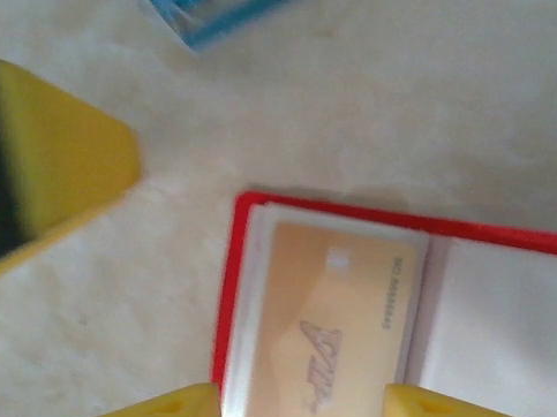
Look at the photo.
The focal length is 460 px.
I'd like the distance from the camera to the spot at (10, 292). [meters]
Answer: 0.262 meters
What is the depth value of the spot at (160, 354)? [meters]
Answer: 0.212 meters
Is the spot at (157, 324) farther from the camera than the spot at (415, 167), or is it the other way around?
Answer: the spot at (157, 324)
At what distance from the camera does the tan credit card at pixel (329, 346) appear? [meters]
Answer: 0.166 meters
